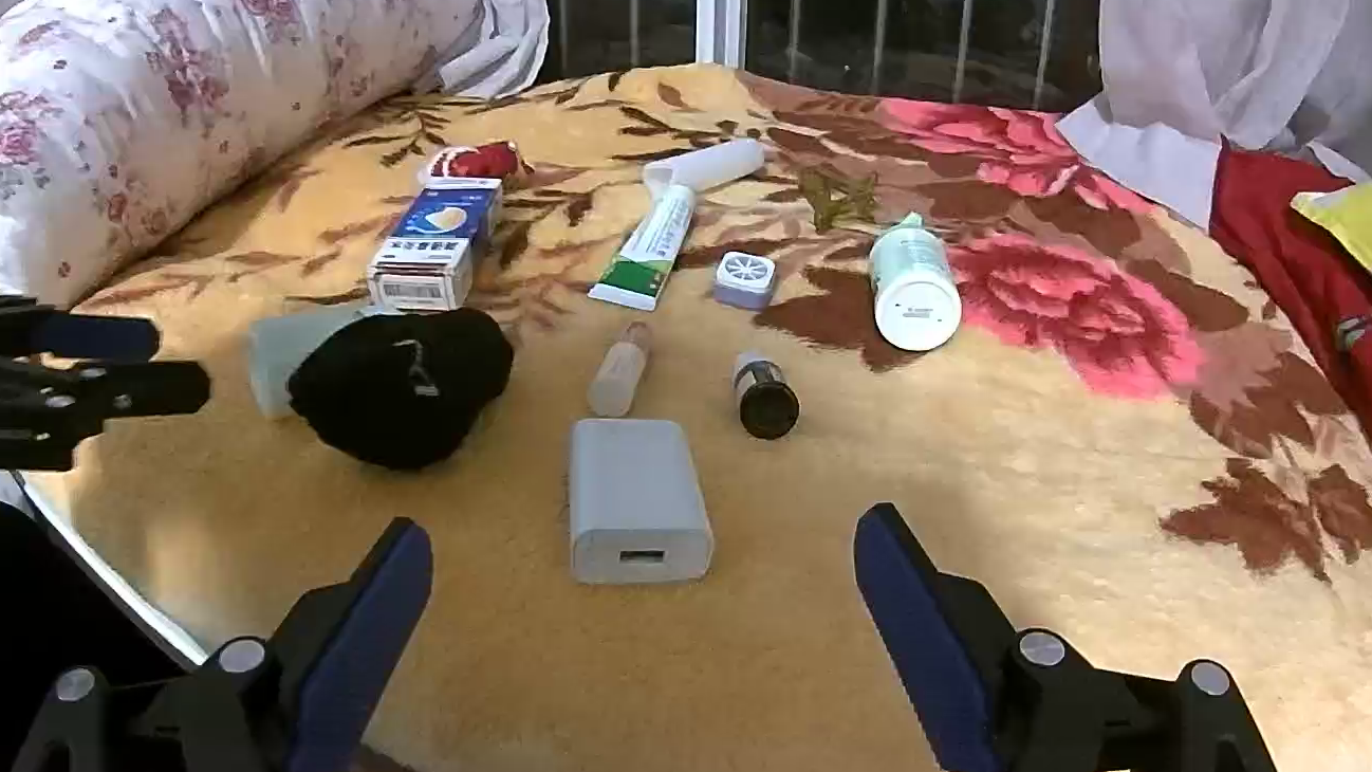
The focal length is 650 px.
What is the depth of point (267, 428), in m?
0.236
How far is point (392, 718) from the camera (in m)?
0.159
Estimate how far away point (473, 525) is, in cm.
19.6
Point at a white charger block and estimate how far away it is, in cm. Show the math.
Pixel: (640, 519)
Opposite edges: (570, 501), (702, 501)
Apparent size = 702 - 570 = 132 px
True size ~ 3.7 cm
Depth = focal length * true size / apparent size = 650 * 3.7 / 132 = 18.2 cm
